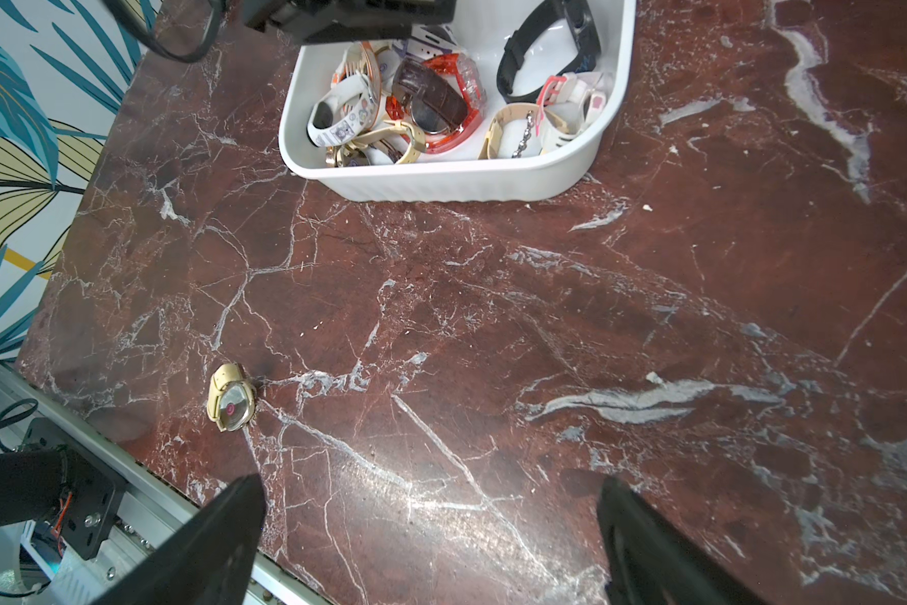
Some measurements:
The Euclidean distance from the gripper fingertips to the white storage box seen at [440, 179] is 18 cm.
